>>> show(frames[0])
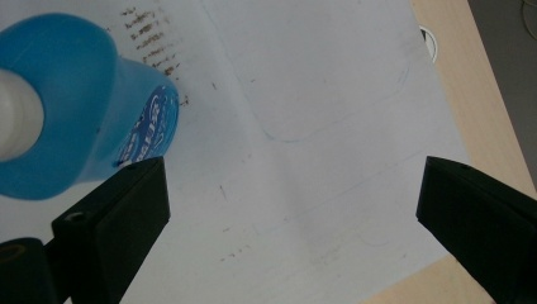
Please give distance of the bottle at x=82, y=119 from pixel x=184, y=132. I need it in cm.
Approx. 16.0 cm.
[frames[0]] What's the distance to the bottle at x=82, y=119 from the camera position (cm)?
Approx. 11.4 cm.
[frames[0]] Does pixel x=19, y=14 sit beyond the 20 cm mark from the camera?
Yes.
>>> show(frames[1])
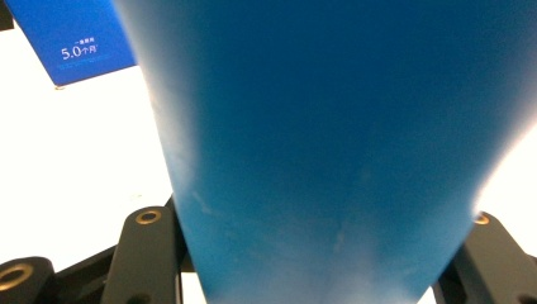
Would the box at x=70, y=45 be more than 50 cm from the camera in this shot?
No.
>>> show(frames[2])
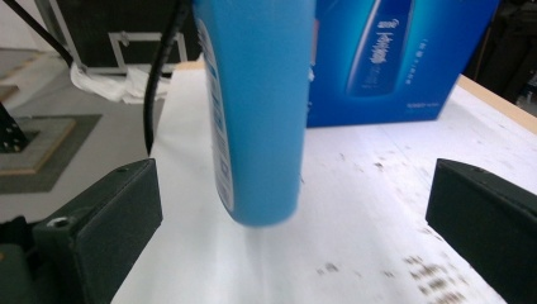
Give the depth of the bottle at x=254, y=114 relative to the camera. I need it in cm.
Approx. 11.5 cm.
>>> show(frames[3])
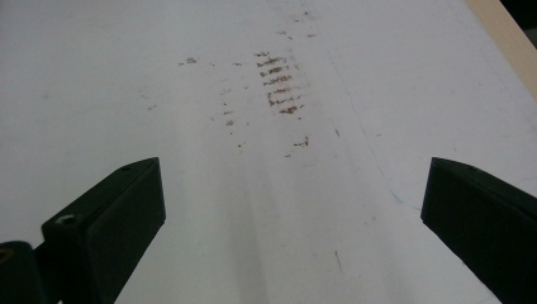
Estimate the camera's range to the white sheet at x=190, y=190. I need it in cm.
Approx. 21.3 cm.
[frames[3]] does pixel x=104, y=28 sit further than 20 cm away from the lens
Yes.
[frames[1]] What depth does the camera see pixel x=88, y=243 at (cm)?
Approx. 15.9 cm.
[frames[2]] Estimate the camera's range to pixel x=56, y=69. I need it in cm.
Approx. 204.8 cm.
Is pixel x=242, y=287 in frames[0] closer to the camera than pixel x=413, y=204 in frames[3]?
No.
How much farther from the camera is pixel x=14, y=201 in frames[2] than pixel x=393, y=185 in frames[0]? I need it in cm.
76.8 cm.
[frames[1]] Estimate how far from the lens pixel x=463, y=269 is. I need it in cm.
Approx. 6.3 cm.
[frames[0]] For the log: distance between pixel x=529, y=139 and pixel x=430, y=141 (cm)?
Approx. 105.5 cm.
